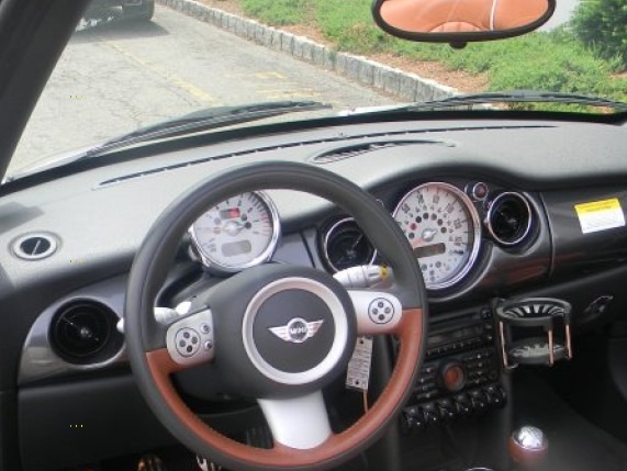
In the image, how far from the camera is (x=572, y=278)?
8.45 feet

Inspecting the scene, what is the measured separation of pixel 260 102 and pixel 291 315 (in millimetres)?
906

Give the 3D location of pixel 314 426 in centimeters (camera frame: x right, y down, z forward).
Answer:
(0, 35, 164)

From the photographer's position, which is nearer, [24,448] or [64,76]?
[64,76]

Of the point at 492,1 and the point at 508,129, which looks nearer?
the point at 492,1

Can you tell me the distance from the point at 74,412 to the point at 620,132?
5.81 ft

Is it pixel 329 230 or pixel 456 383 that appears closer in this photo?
pixel 329 230

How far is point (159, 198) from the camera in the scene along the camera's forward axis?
213 centimetres

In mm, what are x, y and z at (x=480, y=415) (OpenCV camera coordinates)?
(528, 571, 2788)

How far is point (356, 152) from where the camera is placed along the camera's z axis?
2.33 metres

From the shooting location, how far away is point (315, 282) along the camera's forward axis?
1.64 metres

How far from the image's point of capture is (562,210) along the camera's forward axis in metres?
2.46

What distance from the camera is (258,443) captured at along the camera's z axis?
8.19 ft

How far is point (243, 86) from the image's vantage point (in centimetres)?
240

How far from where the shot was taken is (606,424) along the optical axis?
3.09 metres

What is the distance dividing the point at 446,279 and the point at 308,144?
51 centimetres

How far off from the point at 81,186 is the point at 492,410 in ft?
4.55

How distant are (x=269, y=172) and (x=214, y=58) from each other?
85 centimetres

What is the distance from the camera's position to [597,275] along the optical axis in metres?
2.61

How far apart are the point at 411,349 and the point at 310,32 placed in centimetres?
92

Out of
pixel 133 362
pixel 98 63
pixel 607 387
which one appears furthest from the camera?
pixel 607 387

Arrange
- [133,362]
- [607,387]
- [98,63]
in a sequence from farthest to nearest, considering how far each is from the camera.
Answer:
[607,387] → [98,63] → [133,362]

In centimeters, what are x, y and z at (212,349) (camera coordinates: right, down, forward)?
(-18, 21, 165)
